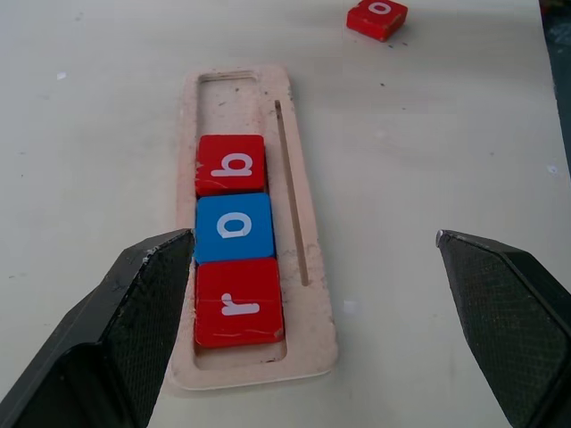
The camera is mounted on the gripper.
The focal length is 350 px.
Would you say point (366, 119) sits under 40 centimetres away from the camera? Yes.
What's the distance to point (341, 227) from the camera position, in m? Approx. 0.159 metres.
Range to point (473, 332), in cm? Approx. 8.5 centimetres.
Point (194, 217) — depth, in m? Approx. 0.158 metres.
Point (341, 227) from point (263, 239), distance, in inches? Approx. 1.4 inches.
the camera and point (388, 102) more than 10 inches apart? No.
